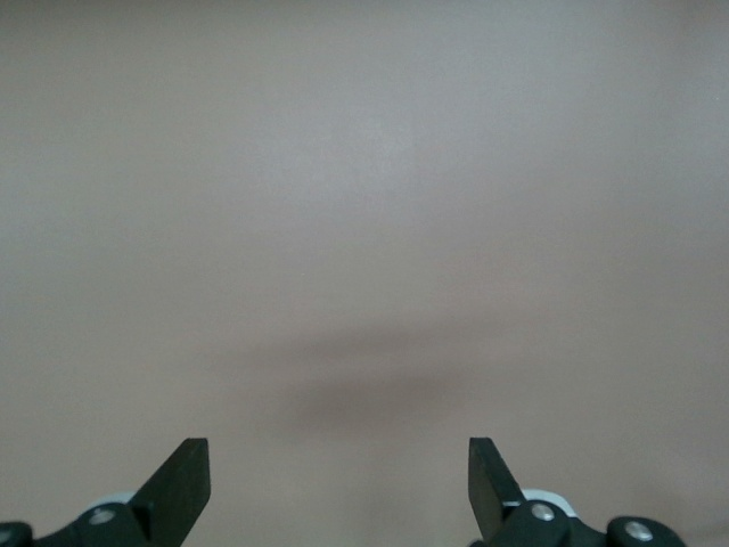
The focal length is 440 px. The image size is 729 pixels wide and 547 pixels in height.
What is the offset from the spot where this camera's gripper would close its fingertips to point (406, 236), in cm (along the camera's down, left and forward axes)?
(-11.9, -6.2, 43.8)

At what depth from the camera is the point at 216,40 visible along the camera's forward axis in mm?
567

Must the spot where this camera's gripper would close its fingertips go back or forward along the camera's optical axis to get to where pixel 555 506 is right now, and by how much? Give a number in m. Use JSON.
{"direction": "back", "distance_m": 0.057}

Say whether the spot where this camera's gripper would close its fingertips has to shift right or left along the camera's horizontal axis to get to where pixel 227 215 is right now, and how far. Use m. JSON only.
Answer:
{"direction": "left", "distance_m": 0.181}

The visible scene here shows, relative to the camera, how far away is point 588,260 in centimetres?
60.8

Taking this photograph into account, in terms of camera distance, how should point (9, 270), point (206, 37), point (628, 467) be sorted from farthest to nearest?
point (628, 467) → point (9, 270) → point (206, 37)

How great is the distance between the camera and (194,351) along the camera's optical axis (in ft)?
2.04

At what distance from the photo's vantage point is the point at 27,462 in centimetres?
64.0

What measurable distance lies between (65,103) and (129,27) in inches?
5.11

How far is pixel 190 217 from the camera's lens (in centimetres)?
59.9

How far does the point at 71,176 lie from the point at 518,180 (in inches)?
23.73

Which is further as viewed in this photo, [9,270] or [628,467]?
[628,467]

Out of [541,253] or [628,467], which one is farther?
[628,467]

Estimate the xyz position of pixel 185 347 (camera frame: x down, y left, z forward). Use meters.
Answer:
(0.097, 0.259, 0.622)

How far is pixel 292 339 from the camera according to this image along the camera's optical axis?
62.2cm

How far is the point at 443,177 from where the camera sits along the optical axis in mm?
592

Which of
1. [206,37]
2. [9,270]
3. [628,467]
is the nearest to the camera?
[206,37]

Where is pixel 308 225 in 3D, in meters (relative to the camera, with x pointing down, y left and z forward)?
(-0.072, 0.081, 0.600)

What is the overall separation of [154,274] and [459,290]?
42.3cm

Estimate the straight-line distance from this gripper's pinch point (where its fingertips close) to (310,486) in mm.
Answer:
547

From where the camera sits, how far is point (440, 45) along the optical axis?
569 mm

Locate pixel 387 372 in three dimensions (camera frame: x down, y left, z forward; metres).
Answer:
(0.133, -0.028, 0.627)

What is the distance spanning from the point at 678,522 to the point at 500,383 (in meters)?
0.35

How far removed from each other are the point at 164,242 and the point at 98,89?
21.4cm

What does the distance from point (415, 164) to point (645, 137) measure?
311mm

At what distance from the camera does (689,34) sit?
0.57 metres

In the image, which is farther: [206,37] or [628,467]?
[628,467]
